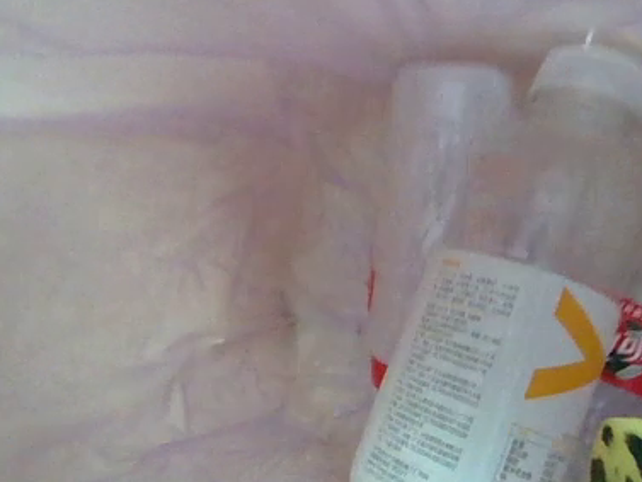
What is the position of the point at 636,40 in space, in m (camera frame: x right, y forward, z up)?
(0.109, 0.242, 0.070)

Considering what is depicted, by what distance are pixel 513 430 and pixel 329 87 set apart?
0.628 ft

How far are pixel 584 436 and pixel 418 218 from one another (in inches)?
4.13

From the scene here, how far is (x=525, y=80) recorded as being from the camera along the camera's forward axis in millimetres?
287

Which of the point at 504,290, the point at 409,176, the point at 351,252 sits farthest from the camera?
the point at 351,252

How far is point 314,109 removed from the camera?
349mm

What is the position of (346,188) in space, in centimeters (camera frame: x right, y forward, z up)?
(1.3, 35.6, 2.8)

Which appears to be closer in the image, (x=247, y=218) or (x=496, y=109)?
(x=496, y=109)

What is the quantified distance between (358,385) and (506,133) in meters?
0.149

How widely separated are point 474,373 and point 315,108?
17.6 centimetres

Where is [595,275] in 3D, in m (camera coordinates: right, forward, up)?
(0.105, 0.272, -0.013)

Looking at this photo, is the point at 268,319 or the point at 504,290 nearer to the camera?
the point at 504,290

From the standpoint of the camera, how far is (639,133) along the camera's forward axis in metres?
0.271

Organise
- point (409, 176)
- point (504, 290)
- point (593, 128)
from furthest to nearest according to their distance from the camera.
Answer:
1. point (409, 176)
2. point (593, 128)
3. point (504, 290)

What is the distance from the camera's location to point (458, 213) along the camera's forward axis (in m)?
0.284

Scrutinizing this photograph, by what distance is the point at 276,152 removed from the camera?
360 mm

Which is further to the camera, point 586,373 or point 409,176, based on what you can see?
point 409,176

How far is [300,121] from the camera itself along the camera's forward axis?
1.157 ft

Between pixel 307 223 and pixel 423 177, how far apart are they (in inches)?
3.59

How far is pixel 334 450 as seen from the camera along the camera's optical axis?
1.124ft

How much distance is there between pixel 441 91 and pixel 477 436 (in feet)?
0.446

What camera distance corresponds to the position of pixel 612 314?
23.3 cm

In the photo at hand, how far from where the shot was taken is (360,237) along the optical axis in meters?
0.354
